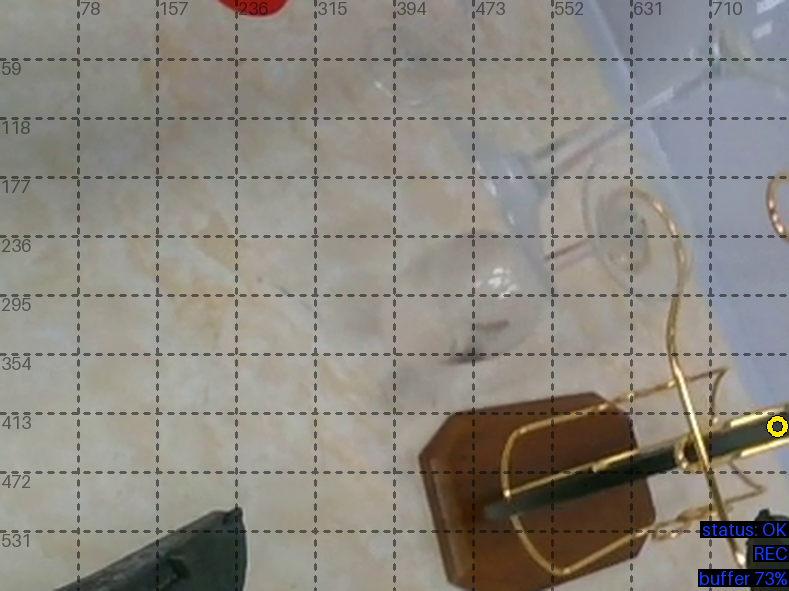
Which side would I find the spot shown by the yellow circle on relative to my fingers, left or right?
Right!
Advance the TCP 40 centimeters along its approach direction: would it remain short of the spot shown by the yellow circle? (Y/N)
N
